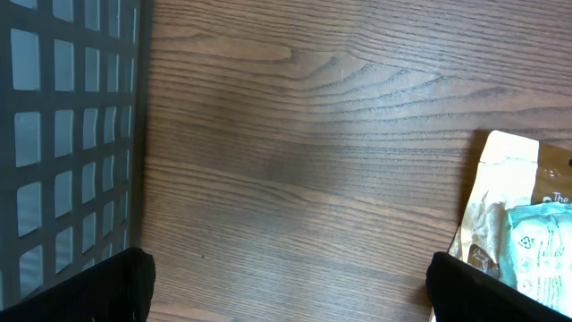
direct distance the surface at [232, 282]–the surface at [262, 67]:
0.222 meters
the surface at [308, 239] depth estimate:
0.292 meters
camera-to-surface at [394, 124] distance:
0.263 meters
the surface at [450, 283] range from camera:
0.083 meters
the surface at [262, 67] camera depth:
0.264 meters
range to the surface at [249, 97]:
0.270 meters
the surface at [517, 77] depth estimate:
0.245 meters
the surface at [232, 282] range from camera:
0.310 meters
